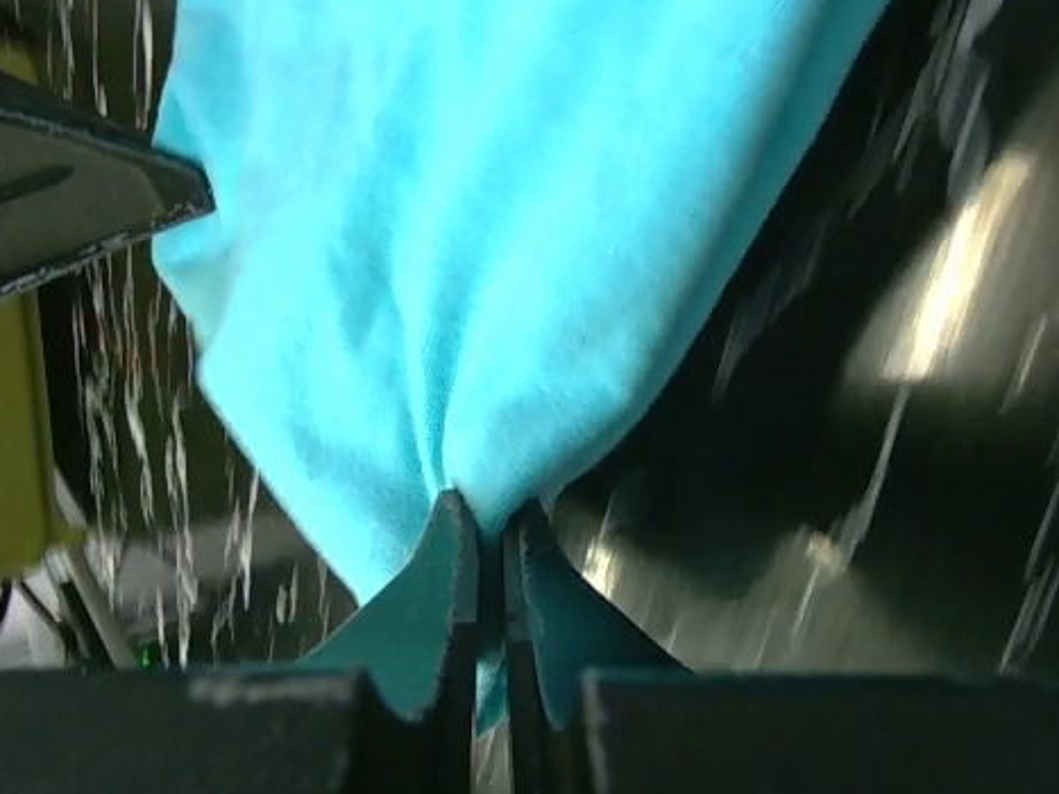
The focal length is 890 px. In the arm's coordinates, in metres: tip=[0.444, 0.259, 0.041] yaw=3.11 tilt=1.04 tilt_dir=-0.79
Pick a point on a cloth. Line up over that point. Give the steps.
Cloth: pixel (515, 182)
Going straight down, the gripper lands at: (618, 474)
Gap right in the picture ≈ -0.004 m
Gap up in the picture ≈ 0.053 m
Picture right, in the arm's axes = (cos(yaw), sin(yaw)) = (cos(3.11), sin(3.11)) = (-1.000, 0.032)
Picture up, in the arm's axes = (-sin(yaw), cos(yaw)) = (-0.032, -1.000)
Move = gap right · picture right + gap up · picture up = -0.004 · (-1.000, 0.032) + 0.053 · (-0.032, -1.000) = (0.002, -0.053) m
Target = tip + move = (0.444, 0.259) + (0.002, -0.053) = (0.446, 0.206) m
Length of the move = √(0.002² + (-0.053)²) = 0.053 m
Lined up before moving (within 0.02 m)? 0.053 ≥ 0.02, so no
